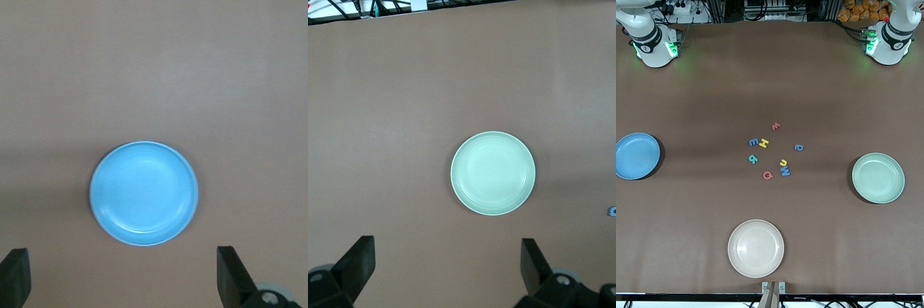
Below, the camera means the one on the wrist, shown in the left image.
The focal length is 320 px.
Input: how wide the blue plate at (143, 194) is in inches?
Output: 7.9 inches.
